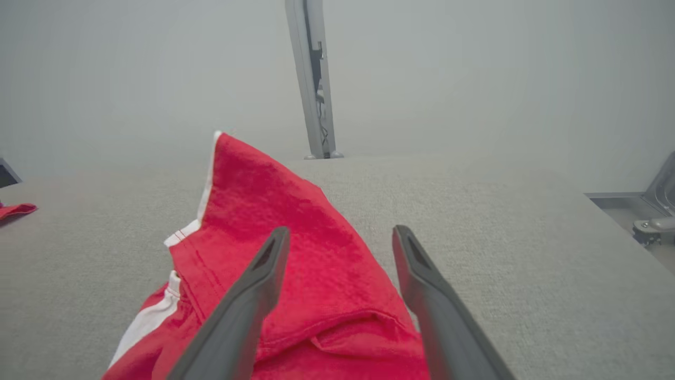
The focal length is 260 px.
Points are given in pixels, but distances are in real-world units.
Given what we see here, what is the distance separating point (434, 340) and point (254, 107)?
0.686 meters

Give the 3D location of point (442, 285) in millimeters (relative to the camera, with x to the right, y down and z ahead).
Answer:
(31, 28, 76)

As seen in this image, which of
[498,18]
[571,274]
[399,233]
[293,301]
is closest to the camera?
[399,233]

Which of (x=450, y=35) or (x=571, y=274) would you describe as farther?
(x=450, y=35)

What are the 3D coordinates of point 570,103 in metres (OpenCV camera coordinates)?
(0.569, -0.208, 0.610)

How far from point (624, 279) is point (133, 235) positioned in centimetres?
46.3

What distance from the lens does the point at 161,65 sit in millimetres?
608

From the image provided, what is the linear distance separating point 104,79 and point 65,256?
0.568 metres

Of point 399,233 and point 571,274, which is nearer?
point 399,233

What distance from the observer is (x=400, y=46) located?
0.576 metres

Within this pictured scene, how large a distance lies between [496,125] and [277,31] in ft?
1.895

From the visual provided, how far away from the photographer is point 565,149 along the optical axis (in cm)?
68.1

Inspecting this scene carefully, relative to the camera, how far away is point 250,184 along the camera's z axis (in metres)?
0.206

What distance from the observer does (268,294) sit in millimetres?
80

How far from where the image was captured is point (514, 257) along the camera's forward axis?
0.732 ft

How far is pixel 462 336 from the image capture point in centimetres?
6.1

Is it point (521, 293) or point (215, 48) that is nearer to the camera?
point (521, 293)

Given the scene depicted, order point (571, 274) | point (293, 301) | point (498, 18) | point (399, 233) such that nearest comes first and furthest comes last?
point (399, 233) → point (293, 301) → point (571, 274) → point (498, 18)

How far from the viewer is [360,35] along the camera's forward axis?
57.2 centimetres

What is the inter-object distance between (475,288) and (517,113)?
24.35 inches

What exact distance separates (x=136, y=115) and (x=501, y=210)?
0.835 meters

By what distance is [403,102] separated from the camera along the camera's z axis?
0.647 m

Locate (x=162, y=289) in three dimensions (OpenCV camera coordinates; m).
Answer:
(-0.140, 0.081, 0.209)
